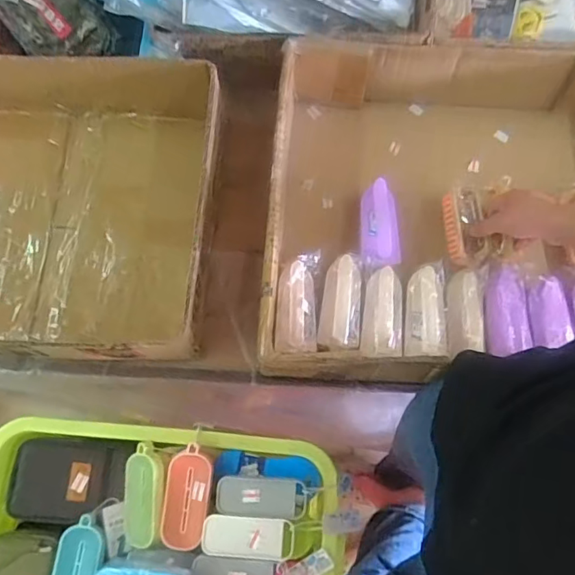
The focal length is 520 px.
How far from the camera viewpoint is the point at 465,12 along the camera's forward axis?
0.88 m

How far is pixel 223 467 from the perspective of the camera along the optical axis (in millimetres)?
725

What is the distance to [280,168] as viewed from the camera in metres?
0.72

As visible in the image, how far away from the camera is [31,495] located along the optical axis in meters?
0.72

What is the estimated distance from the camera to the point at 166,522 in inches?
26.92

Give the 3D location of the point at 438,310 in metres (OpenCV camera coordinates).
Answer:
(0.209, 0.033, 0.708)

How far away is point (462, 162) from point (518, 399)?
0.65m

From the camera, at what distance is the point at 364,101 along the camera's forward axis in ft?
2.90

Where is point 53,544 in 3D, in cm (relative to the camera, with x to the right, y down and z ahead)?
(-32.4, 35.6, 71.1)

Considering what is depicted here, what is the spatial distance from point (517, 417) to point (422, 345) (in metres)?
0.25

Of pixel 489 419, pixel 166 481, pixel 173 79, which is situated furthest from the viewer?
pixel 173 79

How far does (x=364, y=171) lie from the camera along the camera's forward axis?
1022 mm

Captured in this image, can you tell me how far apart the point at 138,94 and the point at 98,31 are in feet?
0.42

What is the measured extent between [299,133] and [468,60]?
301mm

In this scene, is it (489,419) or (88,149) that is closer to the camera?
(489,419)

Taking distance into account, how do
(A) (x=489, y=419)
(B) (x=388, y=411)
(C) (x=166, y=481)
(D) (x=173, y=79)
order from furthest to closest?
1. (B) (x=388, y=411)
2. (D) (x=173, y=79)
3. (C) (x=166, y=481)
4. (A) (x=489, y=419)

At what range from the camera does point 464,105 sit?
89.8 cm

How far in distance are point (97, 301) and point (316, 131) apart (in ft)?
1.57

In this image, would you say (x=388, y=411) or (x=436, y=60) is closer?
(x=436, y=60)

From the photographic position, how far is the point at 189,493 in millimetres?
689

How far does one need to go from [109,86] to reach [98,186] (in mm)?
156

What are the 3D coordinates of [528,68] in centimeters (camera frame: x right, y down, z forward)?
(38.0, -34.6, 81.8)
